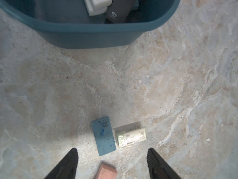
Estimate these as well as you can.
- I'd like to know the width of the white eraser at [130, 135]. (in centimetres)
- 1.9 cm
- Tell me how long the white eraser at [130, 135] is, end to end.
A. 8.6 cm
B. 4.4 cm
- B
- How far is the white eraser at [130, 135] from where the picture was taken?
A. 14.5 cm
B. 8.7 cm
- A
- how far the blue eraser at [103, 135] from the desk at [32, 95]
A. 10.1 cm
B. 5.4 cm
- A
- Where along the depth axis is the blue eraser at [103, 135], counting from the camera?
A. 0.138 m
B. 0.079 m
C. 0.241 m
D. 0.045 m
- A
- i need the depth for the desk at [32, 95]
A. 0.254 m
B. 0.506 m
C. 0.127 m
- C
